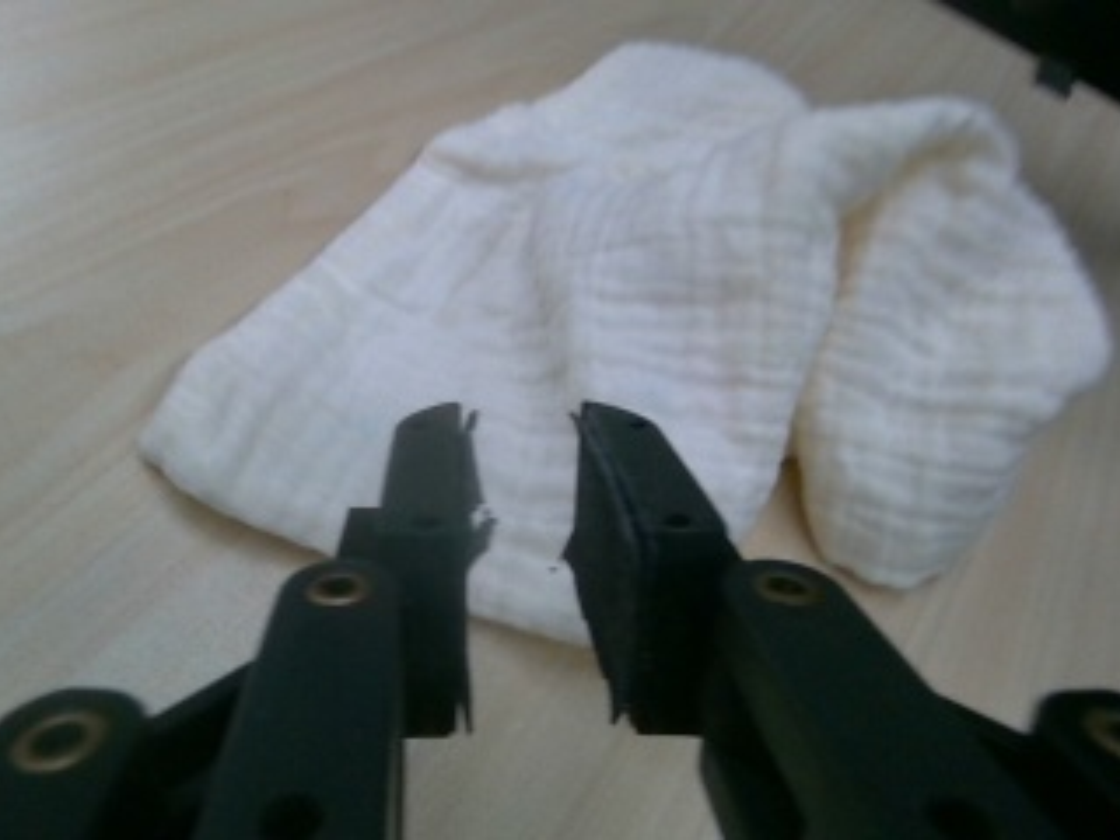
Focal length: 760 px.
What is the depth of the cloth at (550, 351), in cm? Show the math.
Actual span ≈ 22.0 cm
Edge pixels: (154, 418), (1076, 263)
Span in pixels = √((1076 − 154)² + (418 − 263)²) = 935 px
Depth = focal length × actual span ÷ span in pixels = 760 × 22.0 ÷ 935 = 17.9 cm
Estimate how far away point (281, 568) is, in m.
0.155
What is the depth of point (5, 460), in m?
0.152
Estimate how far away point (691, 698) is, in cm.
7.8
